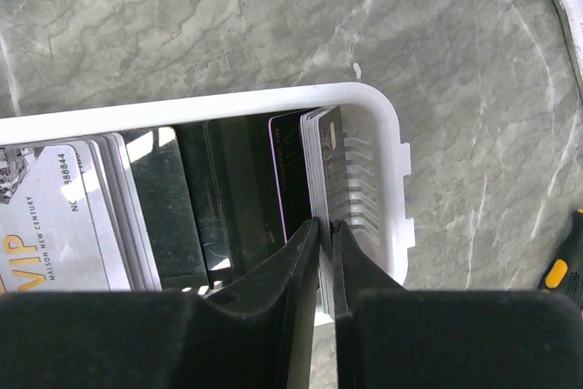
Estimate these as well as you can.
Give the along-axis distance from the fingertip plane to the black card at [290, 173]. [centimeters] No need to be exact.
About 3 cm

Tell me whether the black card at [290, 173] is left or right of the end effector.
Left

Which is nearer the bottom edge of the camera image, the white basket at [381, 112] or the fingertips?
The fingertips

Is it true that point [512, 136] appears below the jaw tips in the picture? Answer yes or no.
No

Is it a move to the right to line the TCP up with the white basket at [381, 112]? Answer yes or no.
Yes

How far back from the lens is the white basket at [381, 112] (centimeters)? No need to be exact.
About 16 cm

